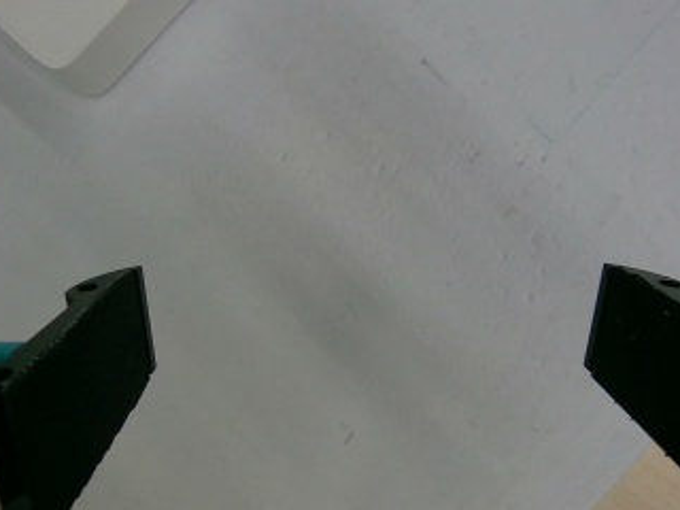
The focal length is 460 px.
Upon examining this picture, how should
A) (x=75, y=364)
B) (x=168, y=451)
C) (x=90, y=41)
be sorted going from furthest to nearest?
(x=168, y=451)
(x=90, y=41)
(x=75, y=364)

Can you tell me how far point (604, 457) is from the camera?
0.660ft

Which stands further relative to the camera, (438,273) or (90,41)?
(438,273)

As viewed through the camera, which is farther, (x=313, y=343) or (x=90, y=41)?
(x=313, y=343)

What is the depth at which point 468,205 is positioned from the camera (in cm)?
19.5

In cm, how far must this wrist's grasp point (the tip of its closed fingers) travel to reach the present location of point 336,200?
8.3

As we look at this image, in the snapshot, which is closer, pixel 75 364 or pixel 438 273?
pixel 75 364

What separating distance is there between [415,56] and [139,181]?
0.410 feet

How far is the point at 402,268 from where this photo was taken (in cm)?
19.3

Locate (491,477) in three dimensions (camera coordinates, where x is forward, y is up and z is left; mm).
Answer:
(197, -94, -64)

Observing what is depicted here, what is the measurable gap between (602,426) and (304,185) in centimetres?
16.2

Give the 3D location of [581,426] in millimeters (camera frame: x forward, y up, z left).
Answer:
(200, -73, -102)

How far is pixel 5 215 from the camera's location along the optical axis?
7.08 inches

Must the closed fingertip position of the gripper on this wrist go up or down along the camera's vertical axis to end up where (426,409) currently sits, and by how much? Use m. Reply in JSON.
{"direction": "down", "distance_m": 0.058}

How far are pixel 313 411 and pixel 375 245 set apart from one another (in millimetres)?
73

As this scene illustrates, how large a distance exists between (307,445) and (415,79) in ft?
0.519

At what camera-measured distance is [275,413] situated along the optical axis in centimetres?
19.0

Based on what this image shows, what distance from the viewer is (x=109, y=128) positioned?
183 mm

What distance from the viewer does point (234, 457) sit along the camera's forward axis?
18.9 centimetres

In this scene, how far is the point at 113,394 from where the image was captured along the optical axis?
83 mm

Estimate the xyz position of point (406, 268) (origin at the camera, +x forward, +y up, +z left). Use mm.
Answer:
(193, -6, -27)

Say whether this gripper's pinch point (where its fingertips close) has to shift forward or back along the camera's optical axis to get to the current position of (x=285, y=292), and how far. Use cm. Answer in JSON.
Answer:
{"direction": "forward", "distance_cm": 7.7}

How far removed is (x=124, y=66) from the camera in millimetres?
178

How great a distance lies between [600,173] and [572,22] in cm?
6.5

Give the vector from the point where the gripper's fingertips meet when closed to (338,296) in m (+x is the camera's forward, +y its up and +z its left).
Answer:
(0.079, -0.011, 0.004)

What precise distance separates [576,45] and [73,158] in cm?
21.5

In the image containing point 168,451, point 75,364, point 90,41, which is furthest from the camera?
point 168,451
